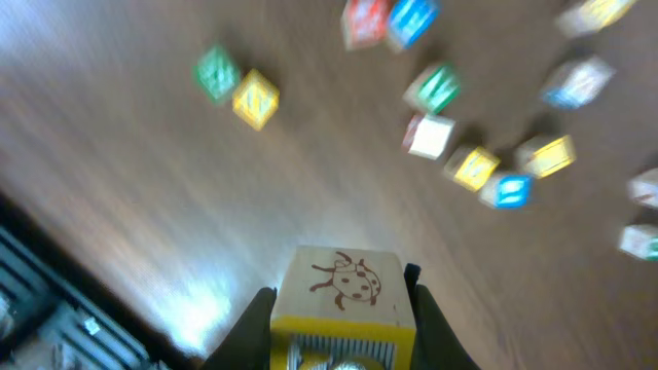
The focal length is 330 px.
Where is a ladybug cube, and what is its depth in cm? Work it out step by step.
Pixel: (257, 94)
Opposite edges: (240, 86), (272, 114)
Size in pixels = sqrt((272 - 240)^2 + (114 - 86)^2) = 43 px
Physical size: about 3.6 cm
Distance = focal length * physical size / size in pixels = 330 * 3.6 / 43 = 27.6 cm
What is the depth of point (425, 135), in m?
0.32
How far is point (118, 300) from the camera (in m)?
0.36
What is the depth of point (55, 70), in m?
0.30
